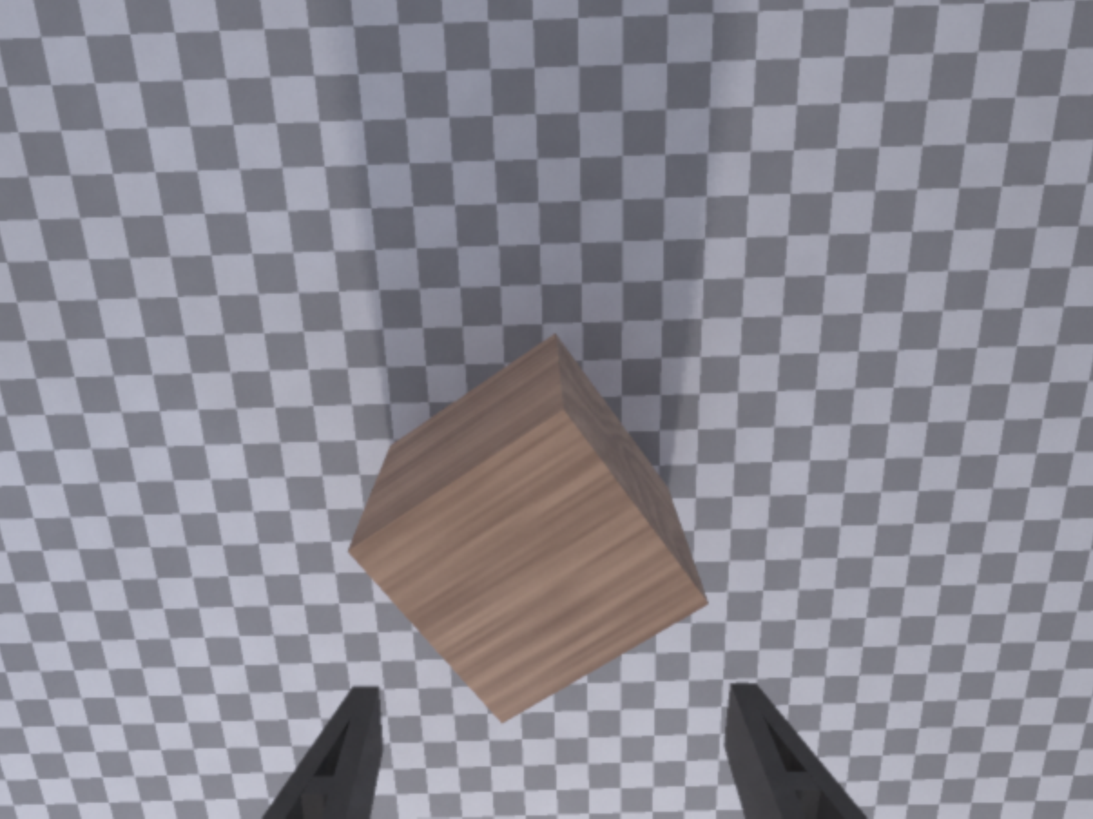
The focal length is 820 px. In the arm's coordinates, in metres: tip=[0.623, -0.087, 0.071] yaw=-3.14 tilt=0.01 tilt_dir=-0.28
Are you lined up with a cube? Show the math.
Cube: at (528, 533)
Going straight down, the gripper lands at: (550, 602)
Offset right in the image ≈ -0.005 m
Offset up in the image ≈ 0.017 m
Image right, in the arm's axes = (cos(yaw), sin(yaw)) = (cos(-3.14), sin(-3.14)) = (-1.000, -0.002)
Image up, in the arm's axes = (-sin(yaw), cos(yaw)) = (0.002, -1.000)
Move = offset right · image right + offset up · image up = -0.005 · (-1.000, -0.002) + 0.017 · (0.002, -1.000) = (0.005, -0.017) m
Goal = tip + move = (0.623, -0.087) + (0.005, -0.017) = (0.628, -0.104) m
Length of the move = √(0.005² + (-0.017)²) = 0.018 m
Lined up (within 0.02 m)? 0.018 < 0.02, so yes
